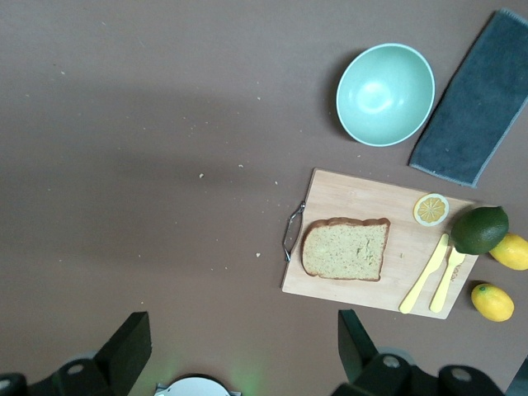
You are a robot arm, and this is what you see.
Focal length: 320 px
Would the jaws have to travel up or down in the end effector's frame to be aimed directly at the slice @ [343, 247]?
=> In the gripper's own frame, pointing straight at the slice @ [343, 247] requires the gripper to move down.
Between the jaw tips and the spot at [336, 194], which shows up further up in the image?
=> In the image, the spot at [336, 194] appears further up.
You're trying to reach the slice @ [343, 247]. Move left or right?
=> That's right.
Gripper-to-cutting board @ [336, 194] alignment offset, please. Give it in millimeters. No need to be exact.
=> 128 mm right and 27 mm up should do it.
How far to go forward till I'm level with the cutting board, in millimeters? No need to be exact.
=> 357 mm.
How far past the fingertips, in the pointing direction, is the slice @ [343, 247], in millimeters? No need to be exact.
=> 361 mm in the pointing direction.
